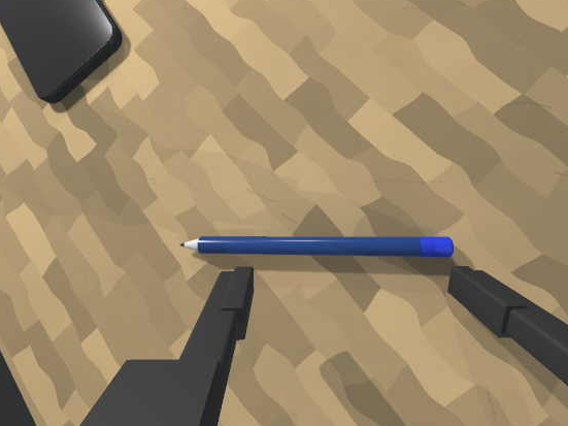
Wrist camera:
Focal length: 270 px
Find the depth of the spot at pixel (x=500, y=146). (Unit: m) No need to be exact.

About 0.13 meters

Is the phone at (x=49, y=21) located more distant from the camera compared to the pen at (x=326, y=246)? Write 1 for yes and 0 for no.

1

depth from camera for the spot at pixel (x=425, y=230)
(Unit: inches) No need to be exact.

About 5 inches

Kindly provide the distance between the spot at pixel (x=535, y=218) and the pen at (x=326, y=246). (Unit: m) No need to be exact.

About 0.09 meters

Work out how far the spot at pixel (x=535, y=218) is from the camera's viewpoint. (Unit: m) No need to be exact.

About 0.12 meters

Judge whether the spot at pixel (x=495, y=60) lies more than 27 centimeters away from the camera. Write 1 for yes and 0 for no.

0

